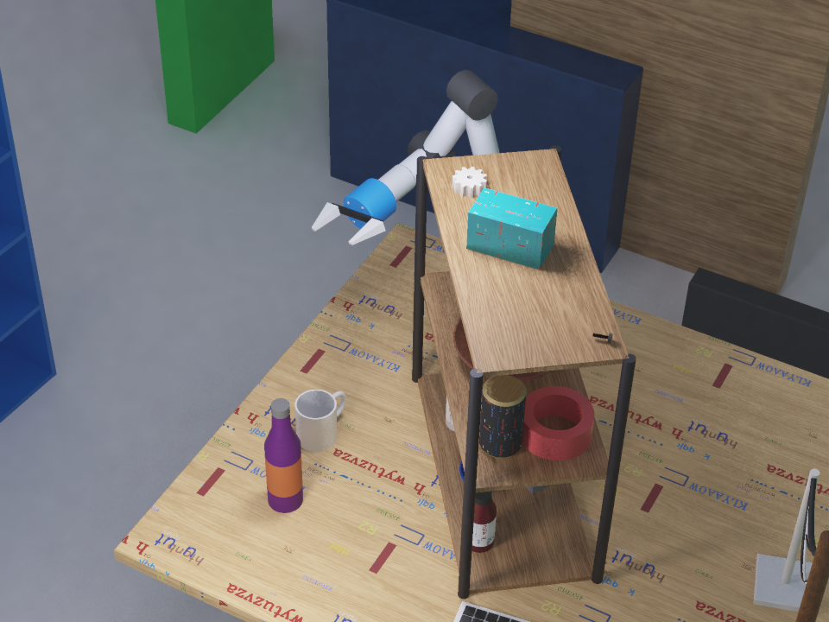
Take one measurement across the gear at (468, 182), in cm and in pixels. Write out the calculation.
Physical span ≈ 5.2 cm
Edge pixels: (452, 182), (485, 182)
Span in pixels = 485 - 452 = 33 px
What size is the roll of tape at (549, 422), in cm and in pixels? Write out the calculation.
Physical span ≈ 10.4 cm
Edge pixels: (524, 420), (592, 426)
Span in pixels = √((592 - 524)² + (426 - 420)²) = 68 px
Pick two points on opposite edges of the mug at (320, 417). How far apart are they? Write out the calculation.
Physical span ≈ 10.7 cm
Edge pixels: (320, 390), (320, 451)
Span in pixels = 451 - 390 = 61 px
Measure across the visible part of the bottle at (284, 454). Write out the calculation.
Physical span ≈ 5.8 cm
Edge pixels: (265, 456), (301, 454)
Span in pixels = √((301 - 265)² + (456 - 454)²) = 36 px
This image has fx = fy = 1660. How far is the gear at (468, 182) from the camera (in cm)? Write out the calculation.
Depth = focal length · physical span / span in pixels = 1660 · 5.2 / 33 = 261.6 cm
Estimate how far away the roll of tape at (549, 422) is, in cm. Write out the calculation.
Depth = focal length · physical span / span in pixels = 1660 · 10.4 / 68 = 253.9 cm
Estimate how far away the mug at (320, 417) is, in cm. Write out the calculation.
Depth = focal length · physical span / span in pixels = 1660 · 10.7 / 61 = 291.2 cm
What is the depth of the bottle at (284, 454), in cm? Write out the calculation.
Depth = focal length · physical span / span in pixels = 1660 · 5.8 / 36 = 267.4 cm
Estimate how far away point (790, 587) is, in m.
2.672
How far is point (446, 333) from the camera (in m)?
2.744
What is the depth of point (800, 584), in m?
2.678
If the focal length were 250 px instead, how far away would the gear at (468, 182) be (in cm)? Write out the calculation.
Depth = focal length · physical span / span in pixels = 250 · 5.2 / 33 = 39.4 cm
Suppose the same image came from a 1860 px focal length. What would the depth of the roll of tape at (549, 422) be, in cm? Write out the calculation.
Depth = focal length · physical span / span in pixels = 1860 · 10.4 / 68 = 284.5 cm
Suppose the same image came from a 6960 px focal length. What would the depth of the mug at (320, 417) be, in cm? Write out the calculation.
Depth = focal length · physical span / span in pixels = 6960 · 10.7 / 61 = 1220.9 cm
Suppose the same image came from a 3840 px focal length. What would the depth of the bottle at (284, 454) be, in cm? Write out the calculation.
Depth = focal length · physical span / span in pixels = 3840 · 5.8 / 36 = 618.7 cm
